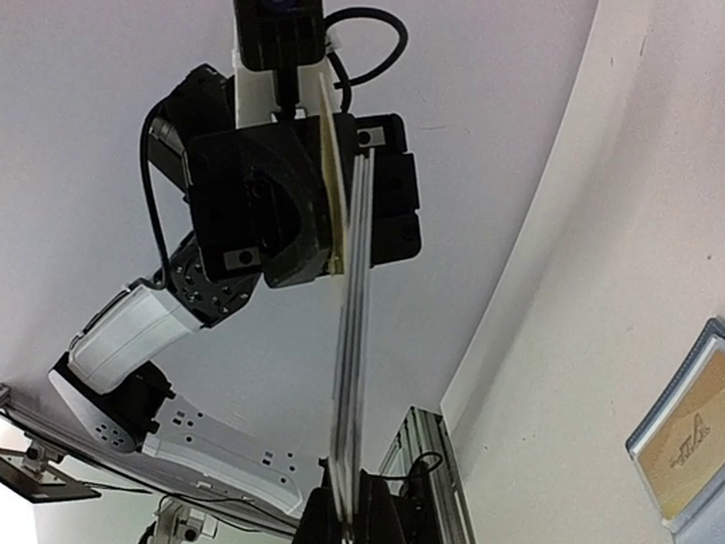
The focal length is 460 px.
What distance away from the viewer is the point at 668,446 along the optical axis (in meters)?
0.22

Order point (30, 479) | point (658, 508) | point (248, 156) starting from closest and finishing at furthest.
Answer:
point (248, 156) → point (658, 508) → point (30, 479)

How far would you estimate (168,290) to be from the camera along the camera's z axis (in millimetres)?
309

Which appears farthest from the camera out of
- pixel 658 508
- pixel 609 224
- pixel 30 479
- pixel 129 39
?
pixel 30 479

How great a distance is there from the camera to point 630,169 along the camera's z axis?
367 mm

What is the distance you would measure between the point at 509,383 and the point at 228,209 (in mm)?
390

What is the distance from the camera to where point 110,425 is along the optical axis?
1.304ft

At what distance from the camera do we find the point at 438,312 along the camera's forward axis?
2.107 ft

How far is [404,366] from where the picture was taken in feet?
2.18

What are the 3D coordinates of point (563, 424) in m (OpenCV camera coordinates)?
(0.172, 0.128, 0.353)

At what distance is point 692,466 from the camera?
192 mm

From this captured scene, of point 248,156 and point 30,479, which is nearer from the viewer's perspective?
point 248,156

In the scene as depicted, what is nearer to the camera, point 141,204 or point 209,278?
point 209,278

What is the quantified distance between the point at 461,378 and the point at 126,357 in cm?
44.2

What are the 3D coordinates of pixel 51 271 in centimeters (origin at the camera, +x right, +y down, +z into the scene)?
(-49.7, -0.1, 62.3)

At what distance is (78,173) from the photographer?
58.1 centimetres

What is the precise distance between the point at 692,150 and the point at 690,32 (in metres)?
0.12

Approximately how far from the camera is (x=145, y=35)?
53.1 centimetres

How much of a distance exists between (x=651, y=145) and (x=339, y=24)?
40.2cm

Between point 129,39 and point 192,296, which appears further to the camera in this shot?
point 129,39

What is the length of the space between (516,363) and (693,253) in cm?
25.3

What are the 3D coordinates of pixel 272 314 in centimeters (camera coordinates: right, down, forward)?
(-12.6, 5.9, 63.5)

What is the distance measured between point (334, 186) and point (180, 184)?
18.0 centimetres
